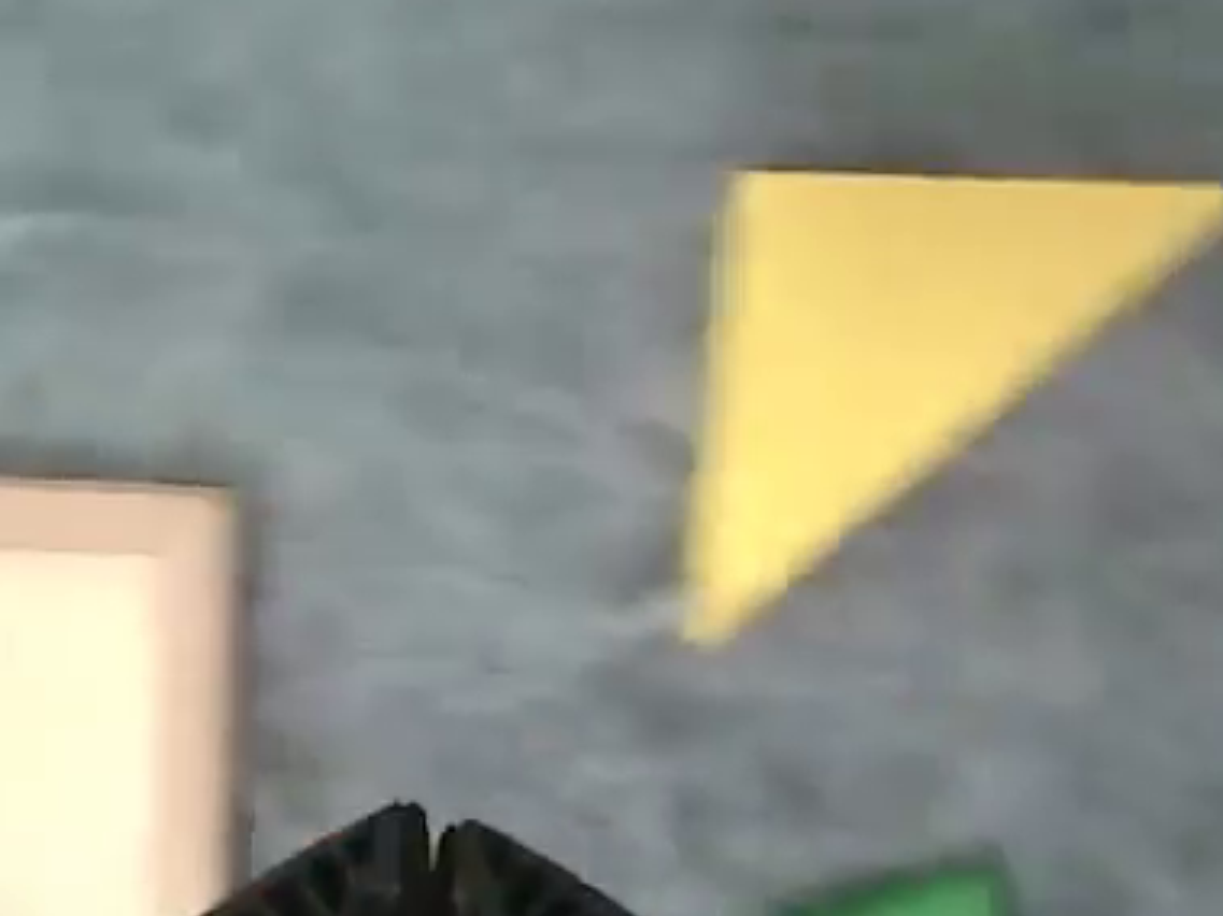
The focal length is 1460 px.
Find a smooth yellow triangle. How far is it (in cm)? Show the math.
Position in the image: (885, 304)
Opposite edges: (774, 175), (980, 427)
Apparent size = √((980 − 774)² + (427 − 175)²) = 325 px
Actual size ≈ 4.5 cm
Distance from the camera = focal length × actual size ÷ apparent size = 1460 × 4.5 ÷ 325 = 20.2 cm
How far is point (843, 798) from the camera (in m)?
0.234
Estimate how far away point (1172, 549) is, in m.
0.220
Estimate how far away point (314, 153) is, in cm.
22.1
